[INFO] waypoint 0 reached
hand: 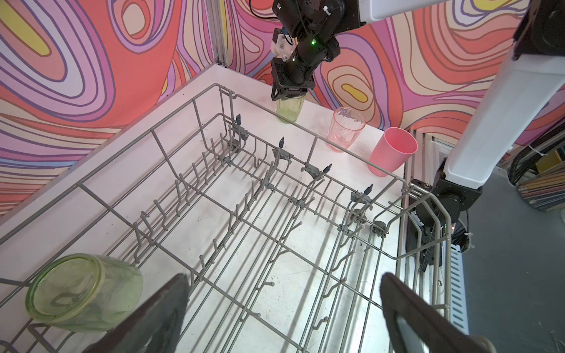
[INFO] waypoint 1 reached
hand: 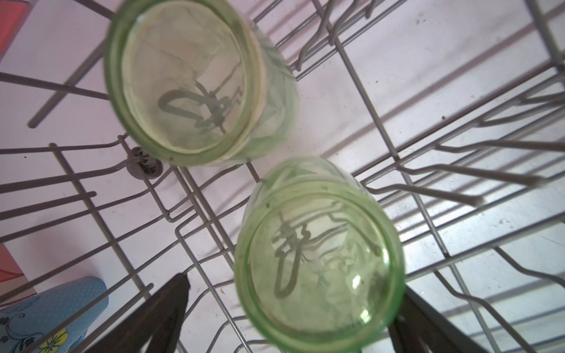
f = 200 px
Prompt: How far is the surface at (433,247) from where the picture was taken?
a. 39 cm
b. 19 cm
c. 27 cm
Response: b

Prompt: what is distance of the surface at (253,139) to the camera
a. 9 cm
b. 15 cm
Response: a

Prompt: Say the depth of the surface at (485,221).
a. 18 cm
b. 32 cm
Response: a

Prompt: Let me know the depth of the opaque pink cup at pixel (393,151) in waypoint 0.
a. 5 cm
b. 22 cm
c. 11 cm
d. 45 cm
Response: d

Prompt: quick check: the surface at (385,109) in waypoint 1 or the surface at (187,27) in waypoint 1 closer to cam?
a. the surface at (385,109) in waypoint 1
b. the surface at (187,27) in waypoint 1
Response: b

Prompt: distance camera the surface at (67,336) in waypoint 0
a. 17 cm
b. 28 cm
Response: b

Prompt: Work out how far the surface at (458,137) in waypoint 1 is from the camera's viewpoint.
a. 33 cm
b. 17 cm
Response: b

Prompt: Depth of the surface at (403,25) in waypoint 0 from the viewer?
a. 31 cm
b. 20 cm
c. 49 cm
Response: c

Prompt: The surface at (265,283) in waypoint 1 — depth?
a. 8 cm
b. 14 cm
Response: a

